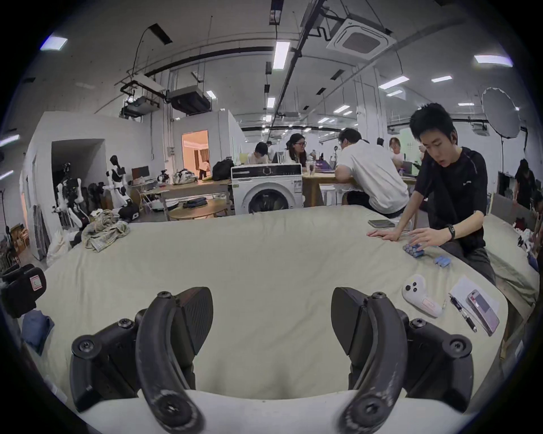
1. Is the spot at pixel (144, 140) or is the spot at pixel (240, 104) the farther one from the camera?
The spot at pixel (240, 104) is the more distant one.
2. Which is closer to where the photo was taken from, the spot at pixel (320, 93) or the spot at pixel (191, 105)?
The spot at pixel (191, 105) is nearer.
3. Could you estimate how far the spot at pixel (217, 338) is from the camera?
Its depth is about 24 cm.
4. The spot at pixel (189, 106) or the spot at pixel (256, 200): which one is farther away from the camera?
My answer is the spot at pixel (189, 106).
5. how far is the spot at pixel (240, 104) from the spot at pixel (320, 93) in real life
Just about 430 cm.
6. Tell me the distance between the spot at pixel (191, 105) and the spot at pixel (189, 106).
About 7 cm.
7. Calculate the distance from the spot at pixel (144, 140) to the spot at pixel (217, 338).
Straight line: 668 cm.
